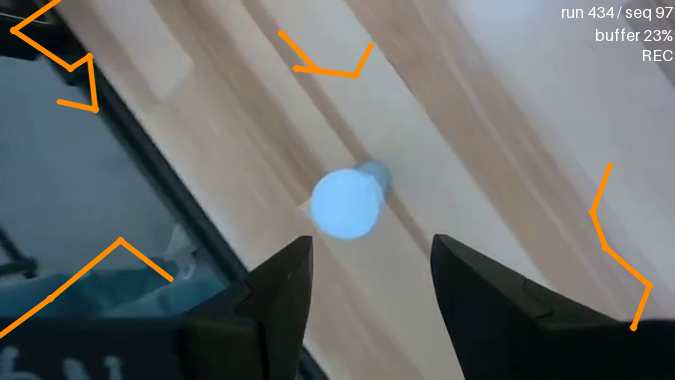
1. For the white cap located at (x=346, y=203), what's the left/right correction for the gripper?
left: 0.4 inches
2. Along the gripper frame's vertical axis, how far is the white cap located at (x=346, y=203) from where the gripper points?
up: 0.3 inches
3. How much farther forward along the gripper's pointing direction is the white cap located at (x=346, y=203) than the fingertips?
0.7 inches
